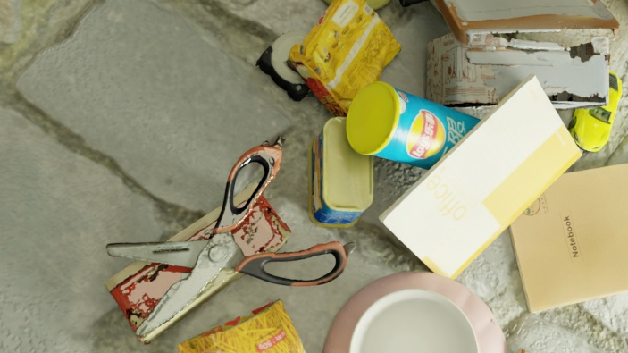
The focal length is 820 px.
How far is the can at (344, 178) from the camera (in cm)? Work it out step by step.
Opposite edges: (342, 117), (340, 227)
Physical size parallel to the image plane ≈ 11.4 cm
Size in pixels = sqrt((342 - 340)^2 + (227 - 117)^2) = 110 px
Distance from the camera = focal length * physical size / size in pixels = 820 * 11.4 / 110 = 85.0 cm
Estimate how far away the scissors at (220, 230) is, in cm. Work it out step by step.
Opposite edges: (106, 251), (283, 136)
Physical size parallel to the image plane ≈ 19.1 cm
Size in pixels = sqrt((283 - 106)^2 + (251 - 136)^2) = 211 px
Distance from the camera = focal length * physical size / size in pixels = 820 * 19.1 / 211 = 74.2 cm
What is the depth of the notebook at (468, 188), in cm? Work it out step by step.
Opposite edges: (411, 251), (556, 110)
Physical size parallel to the image plane ≈ 20.7 cm
Size in pixels = sqrt((556 - 411)^2 + (251 - 110)^2) = 202 px
Distance from the camera = focal length * physical size / size in pixels = 820 * 20.7 / 202 = 84.0 cm
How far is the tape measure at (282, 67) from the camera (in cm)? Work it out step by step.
Opposite edges: (294, 31), (294, 100)
Physical size parallel to the image plane ≈ 7.5 cm
Size in pixels = 100 - 31 = 69 px
Distance from the camera = focal length * physical size / size in pixels = 820 * 7.5 / 69 = 89.1 cm
